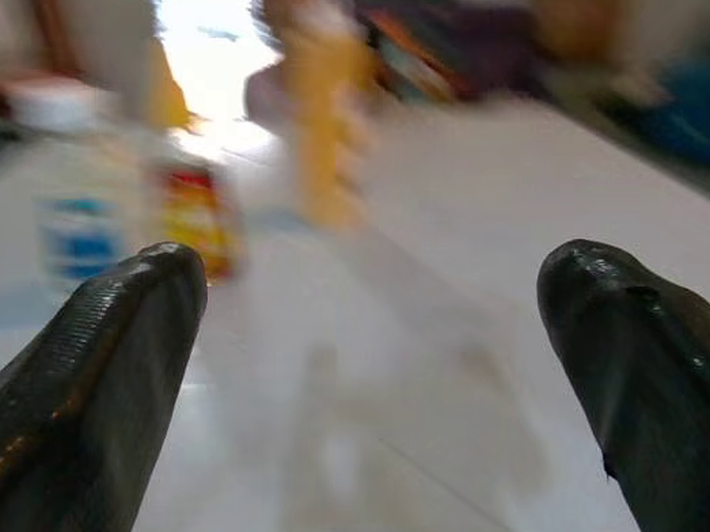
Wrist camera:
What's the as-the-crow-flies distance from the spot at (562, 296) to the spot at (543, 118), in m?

0.882 metres

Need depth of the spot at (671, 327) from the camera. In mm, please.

71 millimetres

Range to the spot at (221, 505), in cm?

23.9 centimetres

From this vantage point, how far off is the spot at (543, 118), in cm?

89.9 centimetres

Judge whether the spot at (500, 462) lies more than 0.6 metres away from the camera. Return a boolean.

false

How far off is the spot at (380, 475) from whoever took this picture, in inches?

10.0 inches

